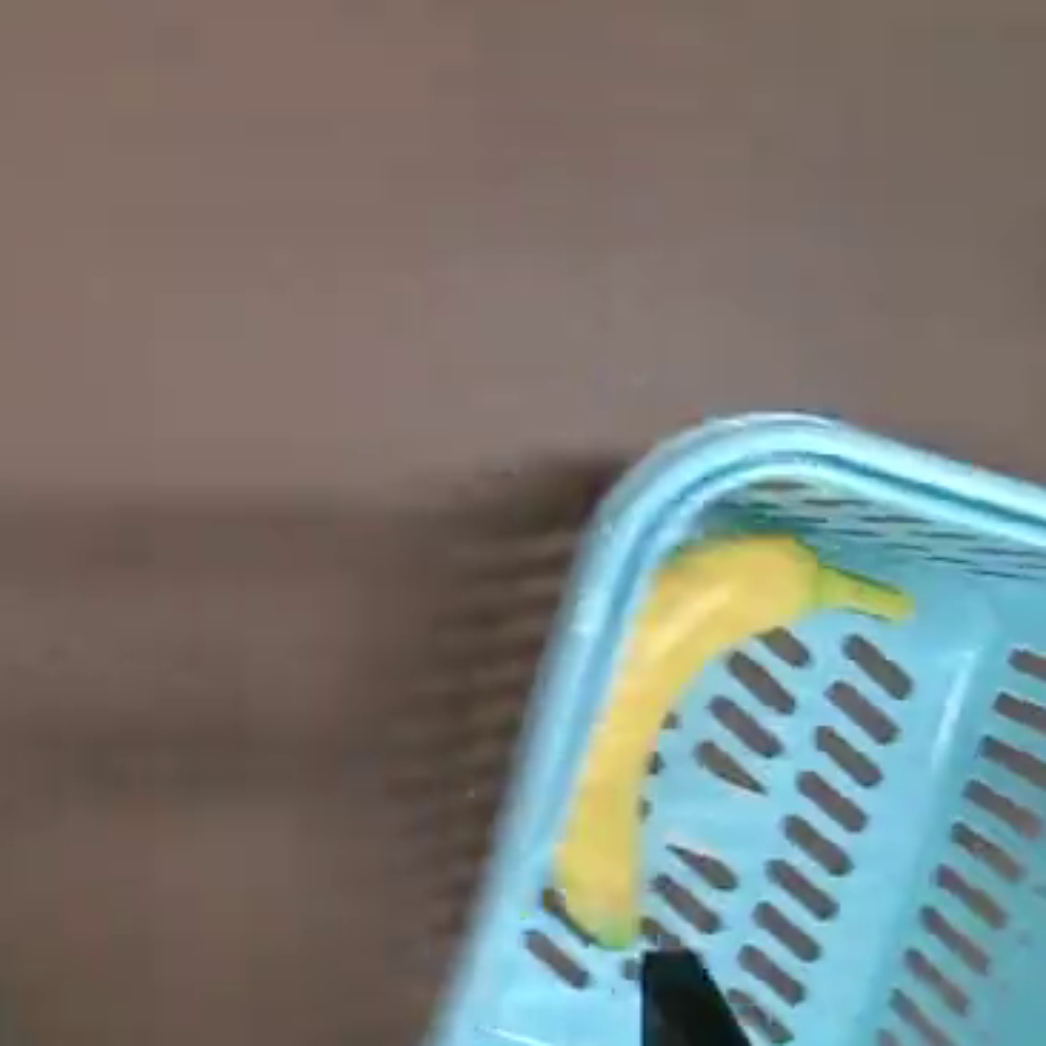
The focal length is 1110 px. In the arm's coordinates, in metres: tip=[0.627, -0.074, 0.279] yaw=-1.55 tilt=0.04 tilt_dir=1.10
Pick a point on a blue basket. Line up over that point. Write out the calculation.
Blue basket: pixel (970, 847)
Spot straight below the gripper: (391, 649)
Gap right in the image ≈ 0.214 m
Gap up in the image ≈ -0.071 m
Image right, in the arm's axes = (cos(yaw), sin(yaw)) = (cos(-1.55), sin(-1.55)) = (0.021, -1.000)
Image up, in the arm's axes = (-sin(yaw), cos(yaw)) = (1.000, 0.021)
Move = gap right × image right + gap up × image up = 0.214 × (0.021, -1.000) + (-0.071) × (1.000, 0.021) = (-0.067, -0.215) m
New position = tip + move = (0.627, -0.074) + (-0.067, -0.215) = (0.560, -0.289) m
Distance to move = √((-0.067)² + (-0.215)²) = 0.225 m
Lined up before the move (within 0.02 m)? 0.225 ≥ 0.02, so no
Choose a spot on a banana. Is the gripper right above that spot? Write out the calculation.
Banana: pixel (721, 595)
Spot straight below the gripper: (391, 649)
Gap right in the image ≈ 0.110 m
Gap up in the image ≈ 0.027 m
Image right, in the arm's axes = (cos(yaw), sin(yaw)) = (cos(-1.55), sin(-1.55)) = (0.021, -1.000)
Image up, in the arm's axes = (-sin(yaw), cos(yaw)) = (1.000, 0.021)
Move = gap right × image right + gap up × image up = 0.110 × (0.021, -1.000) + 0.027 × (1.000, 0.021) = (0.029, -0.109) m
New position = tip + move = (0.627, -0.074) + (0.029, -0.109) = (0.656, -0.183) m
Distance to move = √(0.029² + (-0.109)²) = 0.113 m
Lined up (within 0.02 m)? 0.113 ≥ 0.02, so no
